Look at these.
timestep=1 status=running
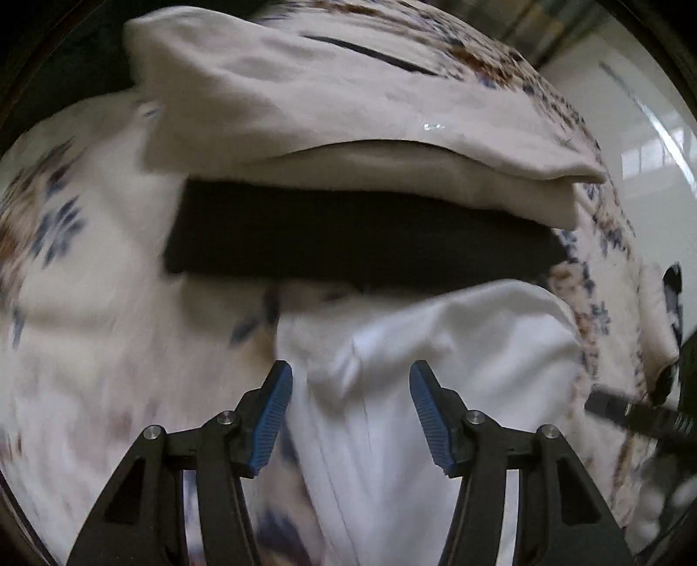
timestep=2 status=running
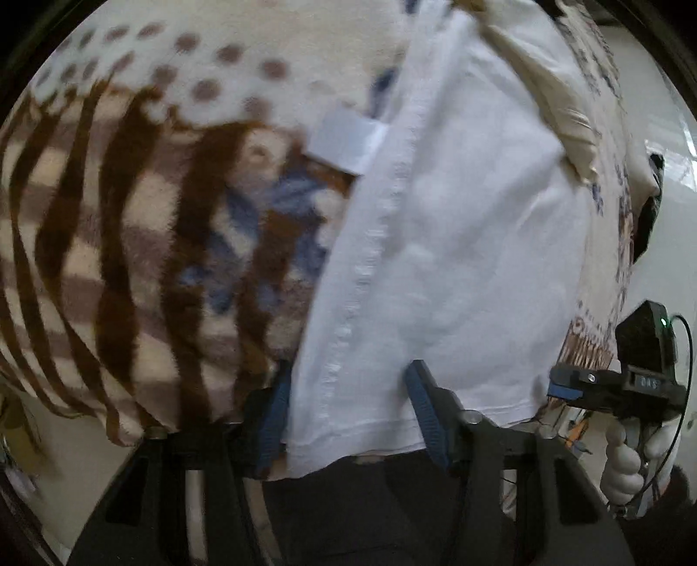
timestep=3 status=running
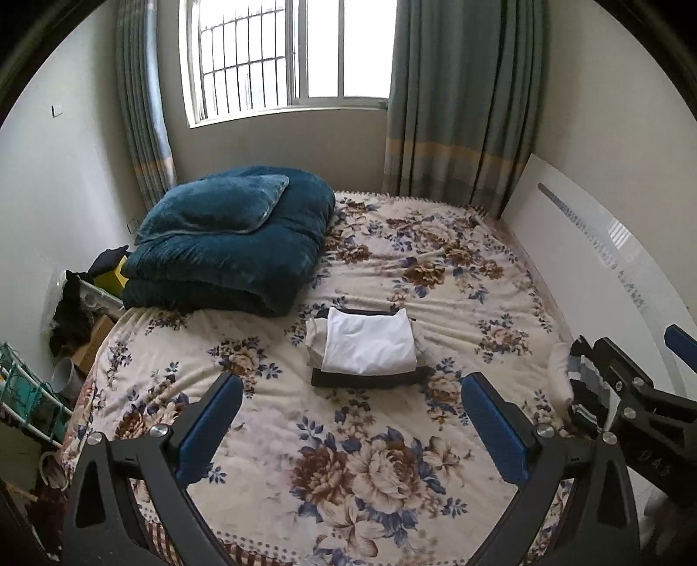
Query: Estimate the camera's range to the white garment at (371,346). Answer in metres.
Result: 0.738
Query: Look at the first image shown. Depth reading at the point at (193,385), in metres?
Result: 0.130
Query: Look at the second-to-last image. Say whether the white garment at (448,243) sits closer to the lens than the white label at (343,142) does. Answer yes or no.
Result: no
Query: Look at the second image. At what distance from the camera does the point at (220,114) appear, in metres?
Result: 0.070
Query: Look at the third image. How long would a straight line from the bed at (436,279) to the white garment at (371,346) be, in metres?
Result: 0.478
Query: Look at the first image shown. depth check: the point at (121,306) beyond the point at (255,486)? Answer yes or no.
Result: yes
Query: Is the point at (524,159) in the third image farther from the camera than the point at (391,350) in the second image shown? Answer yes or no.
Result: yes
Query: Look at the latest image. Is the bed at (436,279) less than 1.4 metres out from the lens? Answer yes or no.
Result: yes
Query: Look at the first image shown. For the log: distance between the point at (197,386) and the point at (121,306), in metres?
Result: 0.098
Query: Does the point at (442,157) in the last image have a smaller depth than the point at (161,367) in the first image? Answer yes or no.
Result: no
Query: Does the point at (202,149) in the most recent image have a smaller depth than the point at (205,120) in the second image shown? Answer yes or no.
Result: no
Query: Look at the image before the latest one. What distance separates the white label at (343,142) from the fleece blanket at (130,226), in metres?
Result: 0.082
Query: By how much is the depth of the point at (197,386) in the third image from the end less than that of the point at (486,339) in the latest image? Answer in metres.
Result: 0.724
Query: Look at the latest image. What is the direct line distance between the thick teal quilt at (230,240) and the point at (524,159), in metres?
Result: 1.788
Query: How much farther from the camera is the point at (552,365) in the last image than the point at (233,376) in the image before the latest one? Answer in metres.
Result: 0.636
